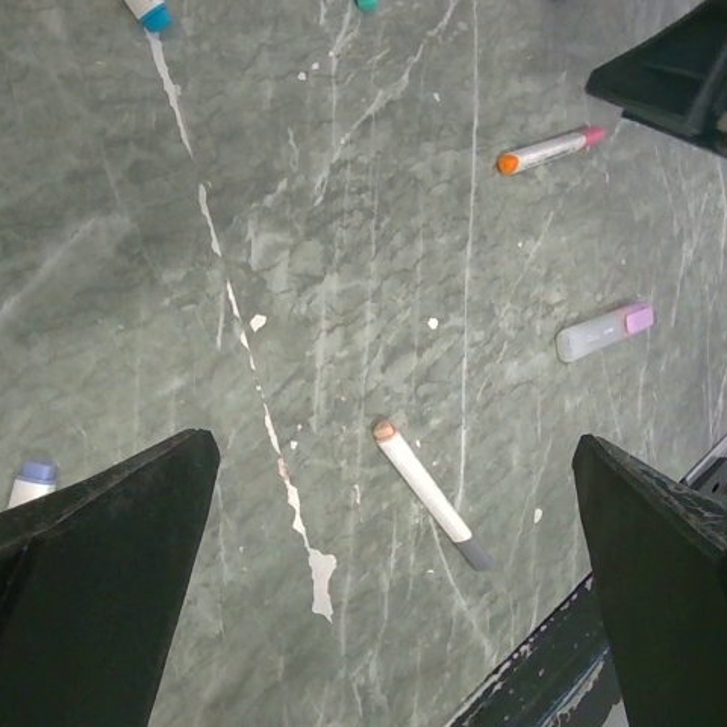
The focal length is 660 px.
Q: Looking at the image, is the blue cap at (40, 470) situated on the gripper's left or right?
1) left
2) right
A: 1
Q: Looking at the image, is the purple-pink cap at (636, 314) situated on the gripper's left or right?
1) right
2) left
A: 1
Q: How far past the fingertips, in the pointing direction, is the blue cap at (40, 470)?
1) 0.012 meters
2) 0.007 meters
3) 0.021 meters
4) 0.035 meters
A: 4
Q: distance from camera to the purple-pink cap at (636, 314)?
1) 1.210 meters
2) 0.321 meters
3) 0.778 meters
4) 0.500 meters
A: 4
